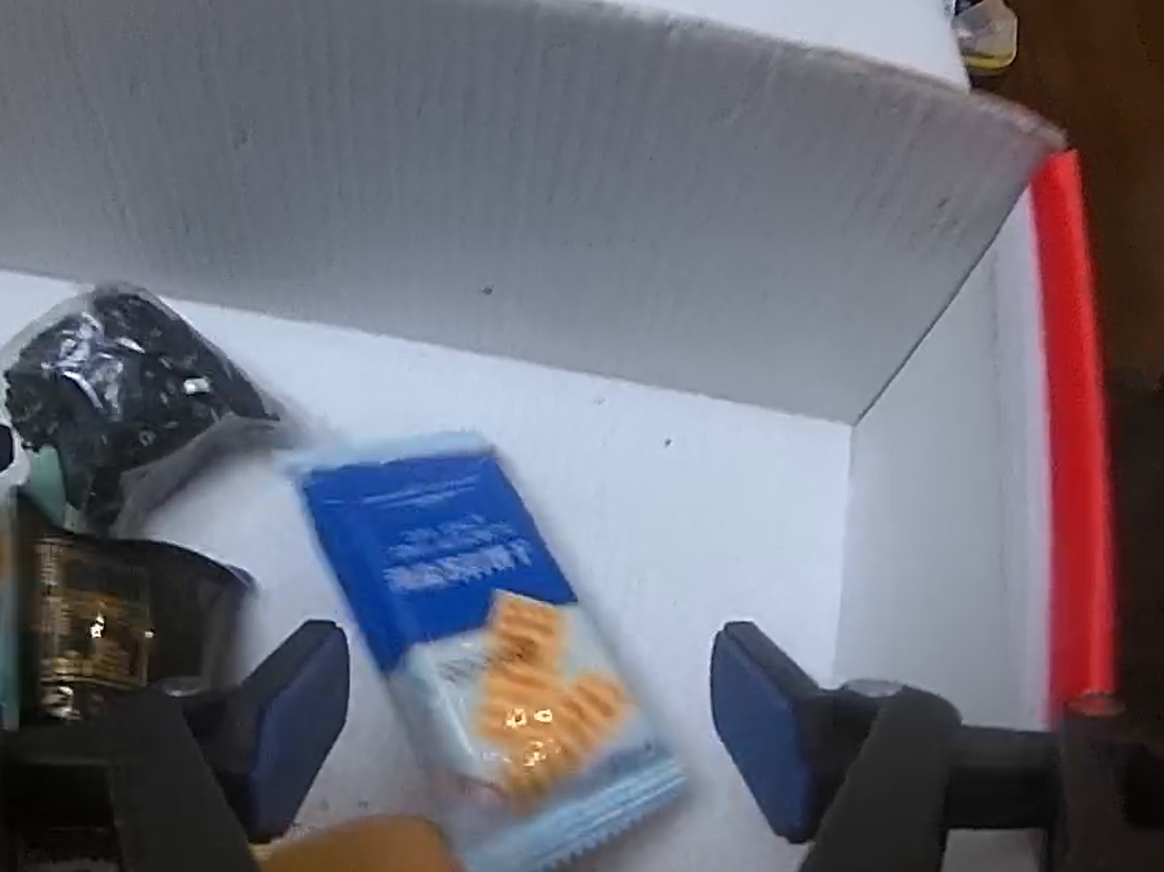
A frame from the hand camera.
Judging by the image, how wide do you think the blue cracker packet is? I'd put it at 4.1 cm.
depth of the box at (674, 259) Roughly 20.1 cm from the viewpoint.
